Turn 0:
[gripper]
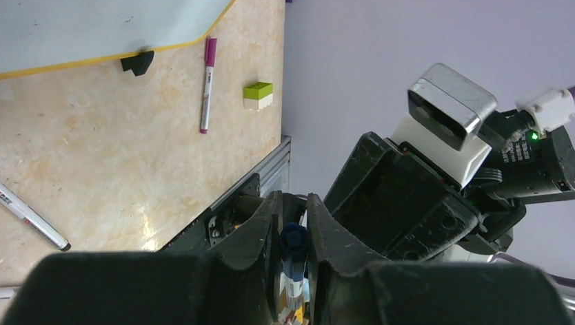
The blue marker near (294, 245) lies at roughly 11.9 centimetres from the camera.
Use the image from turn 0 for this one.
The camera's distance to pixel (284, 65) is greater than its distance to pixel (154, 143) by 41.0 centimetres.
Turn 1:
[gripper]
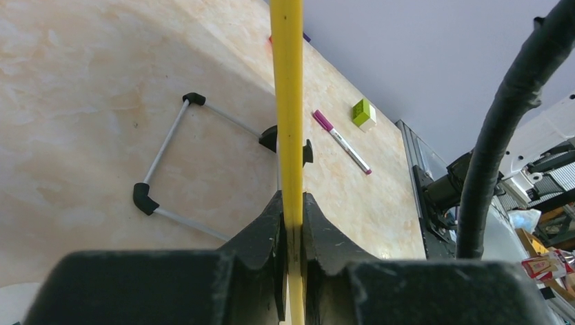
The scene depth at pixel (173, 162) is 26.7 centimetres.
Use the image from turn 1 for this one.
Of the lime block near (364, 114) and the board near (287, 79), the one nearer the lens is the board.
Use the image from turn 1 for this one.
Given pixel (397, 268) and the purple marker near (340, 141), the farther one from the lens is the purple marker near (340, 141).
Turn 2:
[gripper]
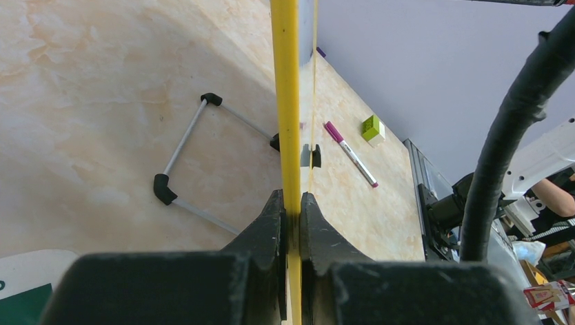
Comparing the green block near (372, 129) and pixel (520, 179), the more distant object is the green block near (372, 129).
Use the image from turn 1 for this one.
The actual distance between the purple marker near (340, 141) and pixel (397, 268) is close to 48.5 centimetres.
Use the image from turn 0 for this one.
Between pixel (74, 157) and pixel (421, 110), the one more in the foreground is pixel (421, 110).
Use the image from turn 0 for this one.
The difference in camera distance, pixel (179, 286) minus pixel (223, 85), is -46.1 centimetres.
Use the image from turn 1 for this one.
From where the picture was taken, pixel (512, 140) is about 47.8 centimetres away.
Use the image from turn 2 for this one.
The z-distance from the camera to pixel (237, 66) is 43.0 centimetres.
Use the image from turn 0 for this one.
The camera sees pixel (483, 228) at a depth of 27.2 centimetres.
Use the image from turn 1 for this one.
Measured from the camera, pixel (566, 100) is 41.7 centimetres away.
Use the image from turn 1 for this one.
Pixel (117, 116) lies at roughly 25.7 centimetres from the camera.
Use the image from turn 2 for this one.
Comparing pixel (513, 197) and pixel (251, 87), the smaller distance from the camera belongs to pixel (251, 87).
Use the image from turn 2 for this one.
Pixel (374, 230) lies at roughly 44.2 centimetres from the camera.
